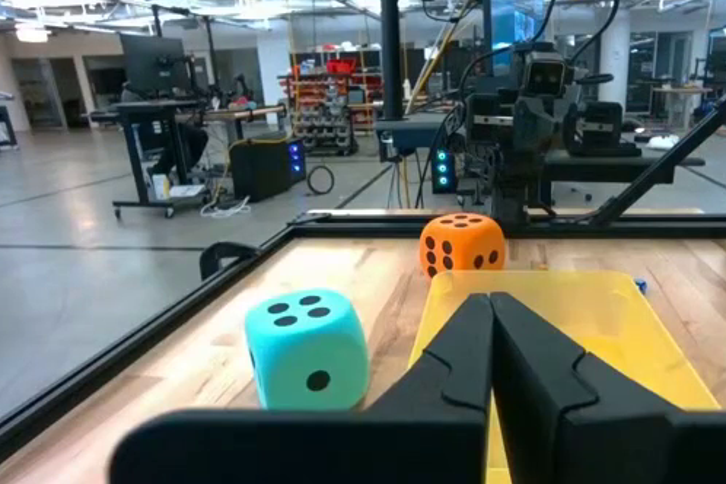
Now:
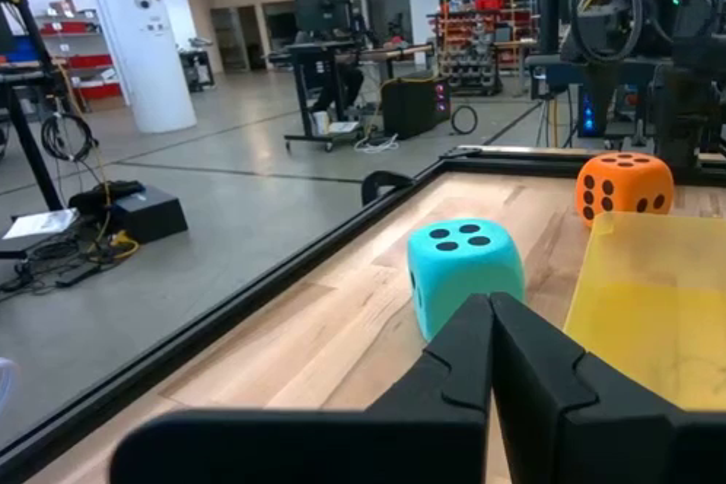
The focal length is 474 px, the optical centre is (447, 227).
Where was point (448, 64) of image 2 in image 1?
[302, 125]
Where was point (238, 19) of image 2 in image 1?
[51, 72]
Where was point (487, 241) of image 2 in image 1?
[327, 311]
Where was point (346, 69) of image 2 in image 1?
[188, 129]
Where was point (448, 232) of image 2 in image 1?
[287, 306]
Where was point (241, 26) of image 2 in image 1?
[55, 80]
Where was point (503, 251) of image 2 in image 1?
[344, 320]
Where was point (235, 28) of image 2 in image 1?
[47, 81]
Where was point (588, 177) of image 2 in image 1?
[429, 238]
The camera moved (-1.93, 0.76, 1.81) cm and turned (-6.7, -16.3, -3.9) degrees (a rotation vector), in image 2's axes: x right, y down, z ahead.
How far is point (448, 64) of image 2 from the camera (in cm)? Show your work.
In image 1: (302, 125)
Lens distortion: small
Corrected for the turn = (302, 125) rotated by (6.7, 16.3, 3.9) degrees = (448, 66)
Shift in y = 66 - 64 = 2 px, too small to triangulate
Depth by eye: about 544.8 cm
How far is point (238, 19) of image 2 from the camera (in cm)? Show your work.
In image 1: (51, 72)
Lens distortion: small
Corrected for the turn = (51, 72) rotated by (6.7, 16.3, 3.9) degrees = (240, 20)
Shift in x = 240 - 238 = 2 px, too small to triangulate
Depth by eye: about 613.7 cm
